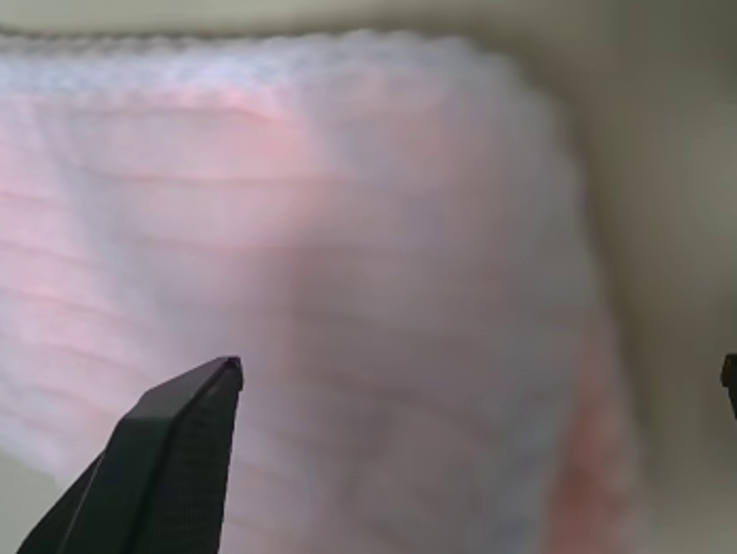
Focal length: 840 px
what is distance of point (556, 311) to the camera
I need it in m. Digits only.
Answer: 0.149
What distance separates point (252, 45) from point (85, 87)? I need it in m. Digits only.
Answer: 0.052
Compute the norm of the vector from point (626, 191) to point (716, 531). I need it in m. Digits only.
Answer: 0.063
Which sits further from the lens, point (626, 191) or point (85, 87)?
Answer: point (85, 87)
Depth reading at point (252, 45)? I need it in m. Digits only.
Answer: 0.175
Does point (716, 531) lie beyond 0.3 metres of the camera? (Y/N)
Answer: N
